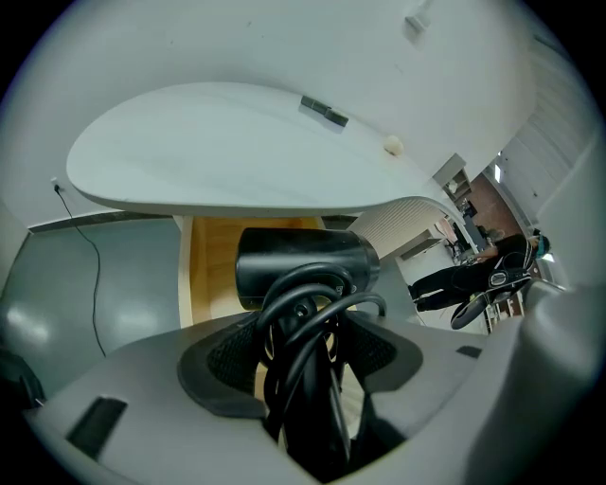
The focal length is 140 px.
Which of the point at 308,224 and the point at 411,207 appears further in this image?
the point at 411,207

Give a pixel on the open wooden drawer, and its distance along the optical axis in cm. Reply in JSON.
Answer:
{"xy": [213, 269], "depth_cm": 23.7}

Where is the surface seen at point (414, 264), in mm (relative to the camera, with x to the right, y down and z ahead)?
(1701, 310, 1827)

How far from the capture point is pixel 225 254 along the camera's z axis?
0.259 metres

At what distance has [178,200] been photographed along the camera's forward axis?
0.042m

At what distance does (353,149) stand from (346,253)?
14.2cm

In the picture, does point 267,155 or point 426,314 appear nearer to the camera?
point 267,155

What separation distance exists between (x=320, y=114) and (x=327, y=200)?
0.304 m

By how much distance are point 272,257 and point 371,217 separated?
72.5 cm

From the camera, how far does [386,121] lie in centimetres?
51.4

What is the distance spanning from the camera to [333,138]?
0.494ft

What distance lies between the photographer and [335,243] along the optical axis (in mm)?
102

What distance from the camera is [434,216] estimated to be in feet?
1.566

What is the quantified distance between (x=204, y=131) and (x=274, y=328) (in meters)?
0.141

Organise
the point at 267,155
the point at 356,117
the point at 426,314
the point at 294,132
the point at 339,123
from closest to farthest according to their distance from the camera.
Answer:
the point at 267,155
the point at 294,132
the point at 339,123
the point at 356,117
the point at 426,314

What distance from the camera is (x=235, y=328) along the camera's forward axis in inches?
2.38

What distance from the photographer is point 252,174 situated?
6.3 centimetres

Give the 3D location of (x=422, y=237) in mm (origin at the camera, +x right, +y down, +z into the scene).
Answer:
(1117, -65, 1090)
